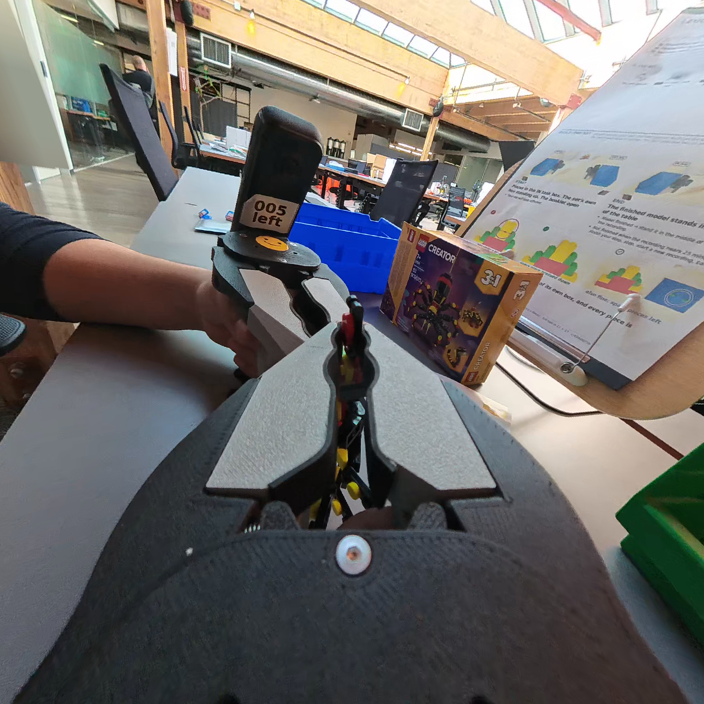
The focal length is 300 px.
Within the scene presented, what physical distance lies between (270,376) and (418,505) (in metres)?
0.06

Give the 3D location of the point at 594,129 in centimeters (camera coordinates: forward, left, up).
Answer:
(37.4, -30.7, 28.2)

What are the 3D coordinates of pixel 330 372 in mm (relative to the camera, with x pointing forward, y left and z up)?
(102, 7, -7)

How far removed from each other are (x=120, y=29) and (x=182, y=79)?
1526 millimetres

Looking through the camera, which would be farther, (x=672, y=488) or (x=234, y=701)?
(x=672, y=488)

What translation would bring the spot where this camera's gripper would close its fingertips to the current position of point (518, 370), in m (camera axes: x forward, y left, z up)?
(0.260, -0.233, -0.039)

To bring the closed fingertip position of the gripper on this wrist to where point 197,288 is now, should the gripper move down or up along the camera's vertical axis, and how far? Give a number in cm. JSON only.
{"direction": "up", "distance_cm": 4.3}

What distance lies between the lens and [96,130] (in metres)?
4.83

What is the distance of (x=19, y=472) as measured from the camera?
6.80 inches

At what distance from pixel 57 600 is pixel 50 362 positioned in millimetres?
1190

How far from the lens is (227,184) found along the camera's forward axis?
1.34 m

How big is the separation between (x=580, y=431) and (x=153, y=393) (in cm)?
42.8

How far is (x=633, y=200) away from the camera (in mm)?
313

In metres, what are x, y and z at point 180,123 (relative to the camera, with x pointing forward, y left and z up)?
(4.306, 2.504, 3.338)

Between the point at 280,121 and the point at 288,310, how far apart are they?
117mm

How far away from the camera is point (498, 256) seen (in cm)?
32.2

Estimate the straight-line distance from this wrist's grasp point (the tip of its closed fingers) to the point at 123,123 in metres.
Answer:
1.12

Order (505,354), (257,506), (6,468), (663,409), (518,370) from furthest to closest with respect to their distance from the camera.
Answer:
(505,354) → (518,370) → (663,409) → (6,468) → (257,506)

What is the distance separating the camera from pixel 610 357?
0.28m

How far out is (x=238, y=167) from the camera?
9.870 feet

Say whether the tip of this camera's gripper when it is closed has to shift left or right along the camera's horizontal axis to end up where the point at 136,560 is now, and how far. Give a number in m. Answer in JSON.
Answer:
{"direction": "left", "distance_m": 0.038}

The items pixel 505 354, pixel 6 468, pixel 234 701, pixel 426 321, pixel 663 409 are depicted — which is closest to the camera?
pixel 234 701

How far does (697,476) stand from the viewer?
0.19 m

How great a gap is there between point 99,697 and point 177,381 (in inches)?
10.03

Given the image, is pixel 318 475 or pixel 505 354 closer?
pixel 318 475

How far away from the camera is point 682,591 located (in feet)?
0.56

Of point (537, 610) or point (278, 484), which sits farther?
point (278, 484)
